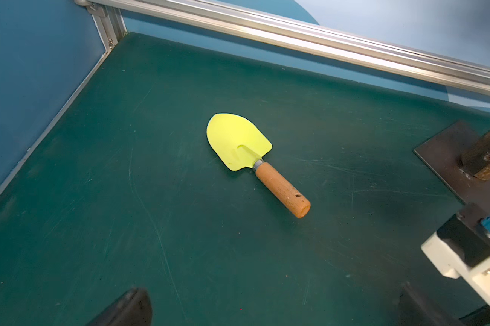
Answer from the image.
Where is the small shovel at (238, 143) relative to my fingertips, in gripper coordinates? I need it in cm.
Move 4.8 cm to the left, 6.9 cm down and 25.0 cm forward.
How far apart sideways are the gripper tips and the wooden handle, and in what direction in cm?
For the wooden handle: 0.1 cm to the right.
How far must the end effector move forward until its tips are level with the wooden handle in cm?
About 19.2 cm along the axis.
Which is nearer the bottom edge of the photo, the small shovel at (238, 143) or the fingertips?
The fingertips are closer to the bottom edge than the small shovel at (238, 143).
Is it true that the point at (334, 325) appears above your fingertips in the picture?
No.
